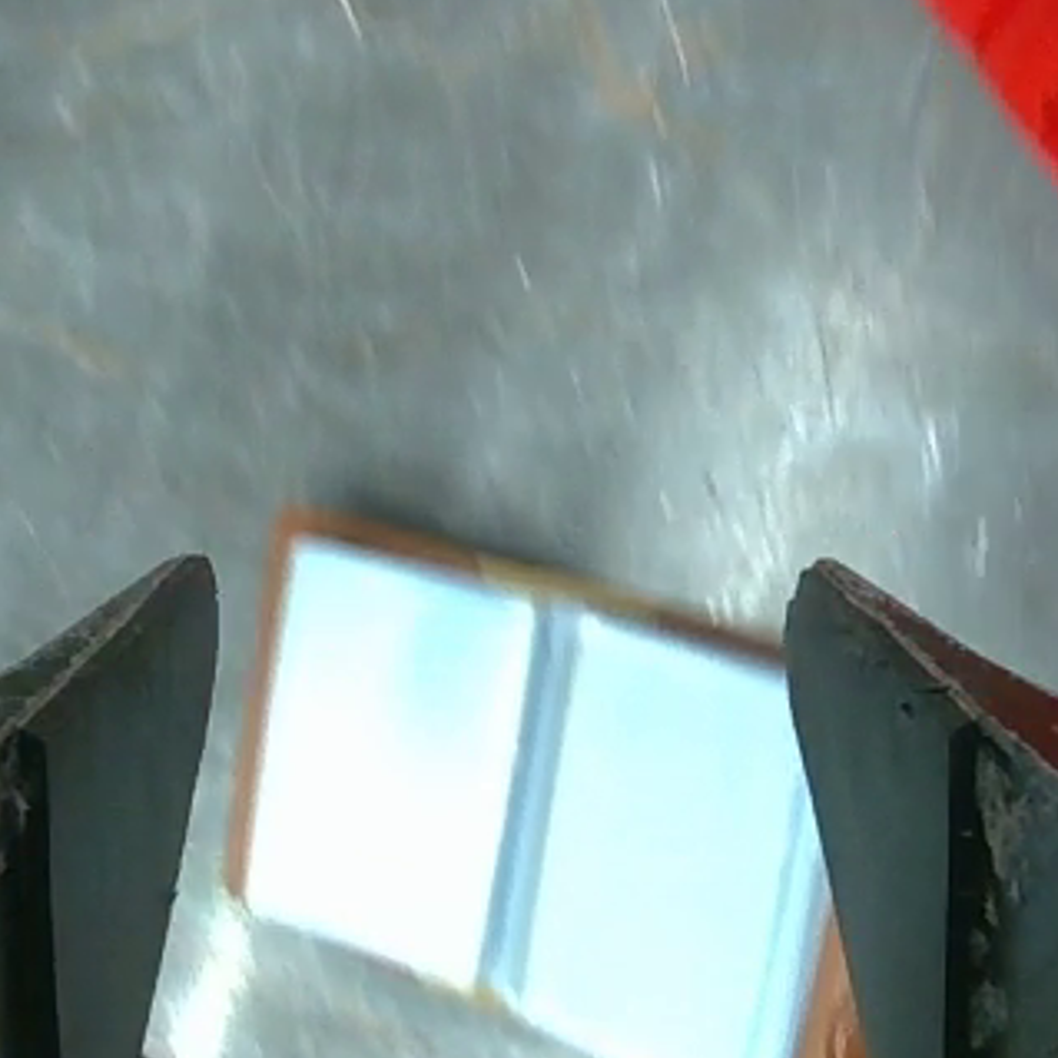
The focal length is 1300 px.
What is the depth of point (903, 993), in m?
0.108
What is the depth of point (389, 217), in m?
0.317
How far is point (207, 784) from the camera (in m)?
0.357
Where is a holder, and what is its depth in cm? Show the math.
Location: (495, 598)
Edge pixels: (490, 995), (663, 604)
Span in pixels = sqrt((663 - 490)^2 + (995 - 604)^2) = 428 px
Real span: about 10.0 cm
Distance = focal length * real span / span in pixels = 1300 * 10.0 / 428 = 30.4 cm
